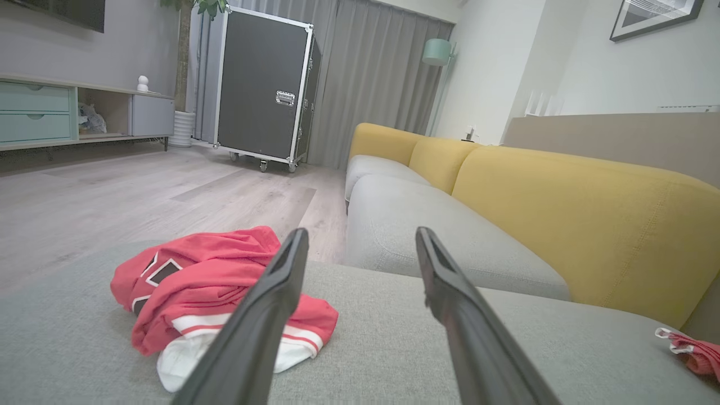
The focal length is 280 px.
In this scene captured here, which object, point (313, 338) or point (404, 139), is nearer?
point (313, 338)

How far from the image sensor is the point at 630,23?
127.9 centimetres

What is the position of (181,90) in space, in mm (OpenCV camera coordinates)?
(-1769, -1235, 2661)

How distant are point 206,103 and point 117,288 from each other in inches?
142.53

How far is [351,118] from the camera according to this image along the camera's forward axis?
3.483 metres

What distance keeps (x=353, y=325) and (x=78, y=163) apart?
2298 millimetres

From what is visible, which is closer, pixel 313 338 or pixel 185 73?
pixel 313 338

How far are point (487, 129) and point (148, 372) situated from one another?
7.429 ft

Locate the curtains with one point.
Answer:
(382, 84)

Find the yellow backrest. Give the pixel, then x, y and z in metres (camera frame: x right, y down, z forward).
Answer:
[562,225], at (0.629, 0.031, 0.840)

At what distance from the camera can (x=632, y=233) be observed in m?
0.646

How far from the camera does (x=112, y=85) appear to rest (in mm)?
2099

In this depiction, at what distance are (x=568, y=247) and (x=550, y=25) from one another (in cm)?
161.1

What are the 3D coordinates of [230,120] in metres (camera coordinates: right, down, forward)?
(-1.134, -0.833, 2.391)

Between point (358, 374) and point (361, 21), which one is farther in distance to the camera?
point (361, 21)

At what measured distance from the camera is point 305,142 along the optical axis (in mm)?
3126

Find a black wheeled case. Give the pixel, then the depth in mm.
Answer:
(259, 84), 2314 mm

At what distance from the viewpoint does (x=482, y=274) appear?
2.282ft

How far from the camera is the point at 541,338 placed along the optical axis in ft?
1.177

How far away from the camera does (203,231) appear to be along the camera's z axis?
4.060ft
